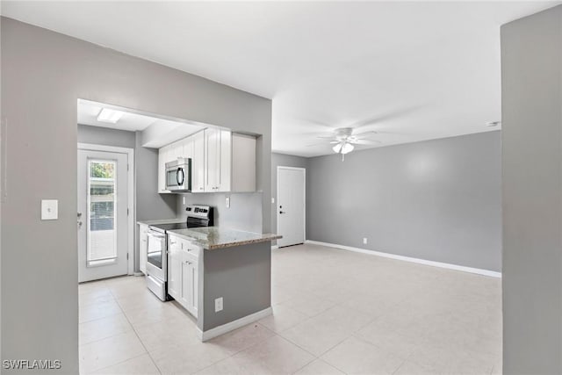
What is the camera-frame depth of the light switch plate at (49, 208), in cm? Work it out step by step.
Opposite edges: (49, 199), (49, 220)
True size across the view ≈ 13.5 cm
Size in pixels = 220 − 199 = 21 px
Focal length ≈ 270 px
Depth = focal length × true size ÷ size in pixels = 270 × 13.5 ÷ 21 = 173.6 cm
